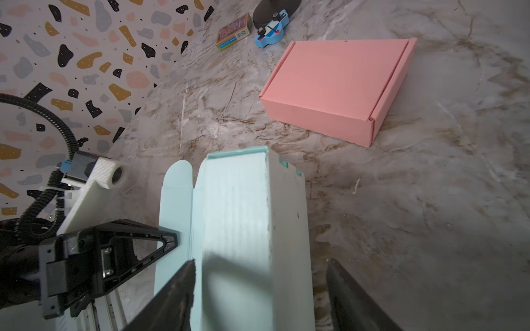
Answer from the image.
Give me the side offset to the pink box at (332, 87), measured from the fingertips. Answer in meters.

0.085 meters right

Advance the TCP 0.12 meters along its approach direction: would it remain short of the pink box at (332, 87)? Return a boolean.

true

